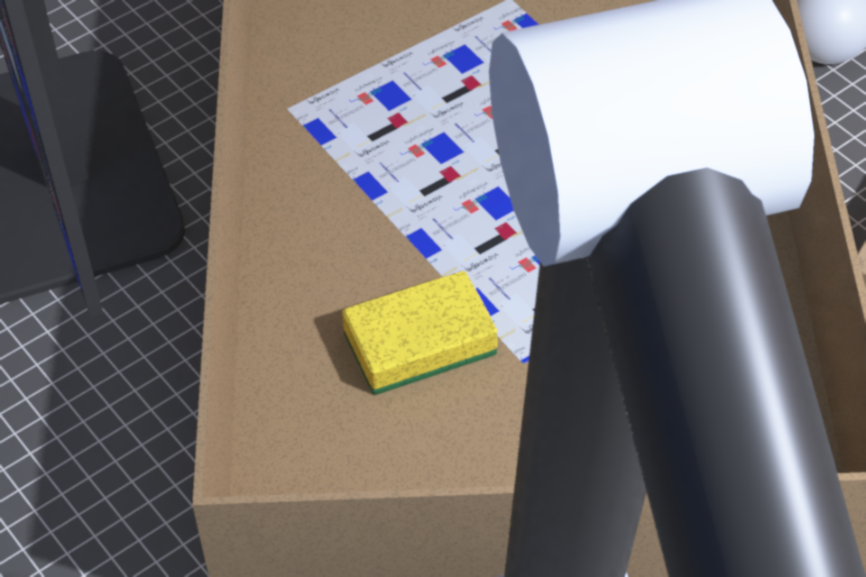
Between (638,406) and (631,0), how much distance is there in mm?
930

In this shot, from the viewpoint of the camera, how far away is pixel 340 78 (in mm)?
1375

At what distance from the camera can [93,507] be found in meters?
1.138

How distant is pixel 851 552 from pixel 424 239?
764mm

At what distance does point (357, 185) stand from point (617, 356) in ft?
2.535

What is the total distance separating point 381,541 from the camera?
1033mm

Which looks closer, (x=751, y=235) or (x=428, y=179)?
(x=751, y=235)

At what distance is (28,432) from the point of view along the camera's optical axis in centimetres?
117.6

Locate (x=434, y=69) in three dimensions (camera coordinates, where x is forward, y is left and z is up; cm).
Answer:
(137.9, -0.1, 16.8)

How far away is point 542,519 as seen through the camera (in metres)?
0.759

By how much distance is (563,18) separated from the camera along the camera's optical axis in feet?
4.637

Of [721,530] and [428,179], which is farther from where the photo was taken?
[428,179]

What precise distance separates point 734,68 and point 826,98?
85.1 centimetres

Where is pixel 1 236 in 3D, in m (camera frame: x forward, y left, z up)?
(1.271, 0.306, 0.037)

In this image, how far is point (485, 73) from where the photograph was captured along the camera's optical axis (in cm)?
137.6

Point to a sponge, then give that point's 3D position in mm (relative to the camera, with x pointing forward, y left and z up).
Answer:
(419, 332), at (1184, 9, -29)

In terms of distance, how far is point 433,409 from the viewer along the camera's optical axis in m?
1.177

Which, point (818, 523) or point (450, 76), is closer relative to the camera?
point (818, 523)
